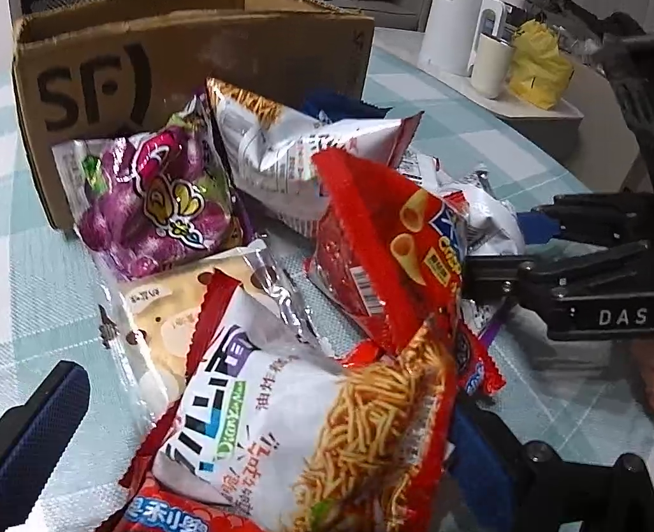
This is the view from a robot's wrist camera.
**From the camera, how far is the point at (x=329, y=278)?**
In this image, the depth of the point at (x=329, y=278) is roughly 20.6 centimeters.

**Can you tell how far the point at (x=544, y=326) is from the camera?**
The camera is separated from the point at (x=544, y=326) by 25.9 centimeters.

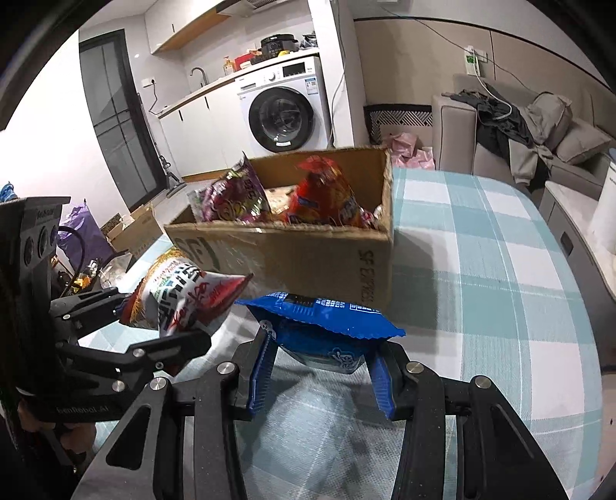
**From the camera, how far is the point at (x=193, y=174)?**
In this image, the depth of the point at (x=193, y=174) is roughly 253.7 centimeters.

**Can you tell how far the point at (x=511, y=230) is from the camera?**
The camera is separated from the point at (x=511, y=230) by 29.7 centimeters.

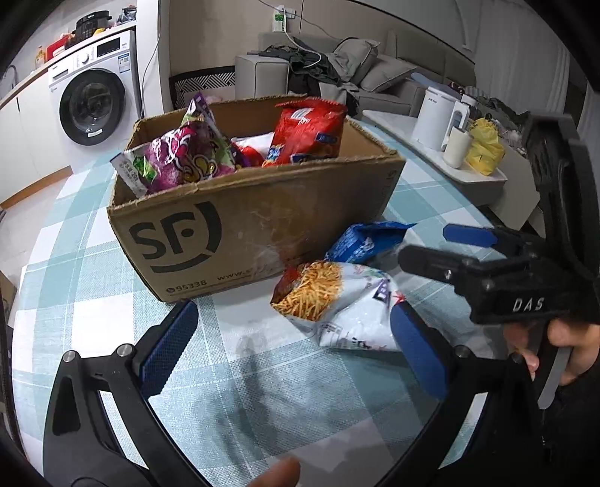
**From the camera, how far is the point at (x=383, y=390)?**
In this image, the depth of the point at (x=383, y=390) is roughly 16.4 centimeters.

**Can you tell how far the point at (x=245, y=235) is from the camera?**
The camera is separated from the point at (x=245, y=235) by 16.8 centimeters.

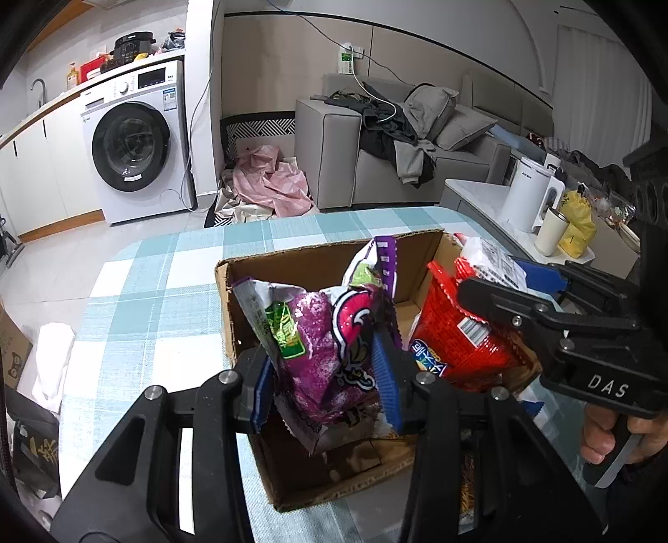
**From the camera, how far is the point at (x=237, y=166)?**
In this image, the depth of the point at (x=237, y=166) is roughly 201.0 centimeters.

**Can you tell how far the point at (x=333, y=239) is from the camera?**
The camera is separated from the point at (x=333, y=239) by 47.4 centimeters.

